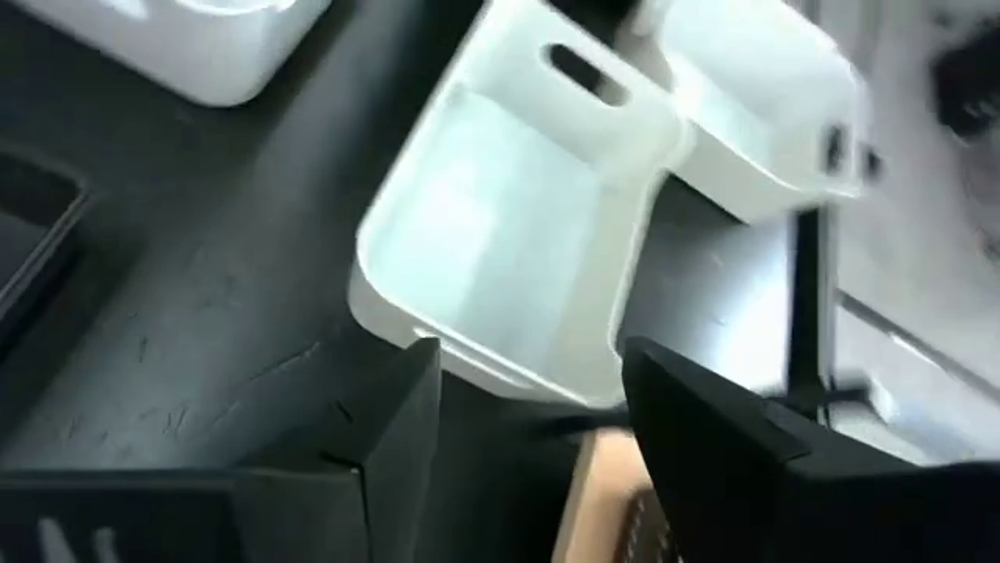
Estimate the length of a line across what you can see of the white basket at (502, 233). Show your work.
Physical size ≈ 20.3 cm
Edges: (459, 375), (618, 58)
Size in the image = √((618 − 459)² + (375 − 58)²) = 355 px
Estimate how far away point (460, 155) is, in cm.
33.1
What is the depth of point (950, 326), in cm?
208.8
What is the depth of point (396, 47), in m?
0.34
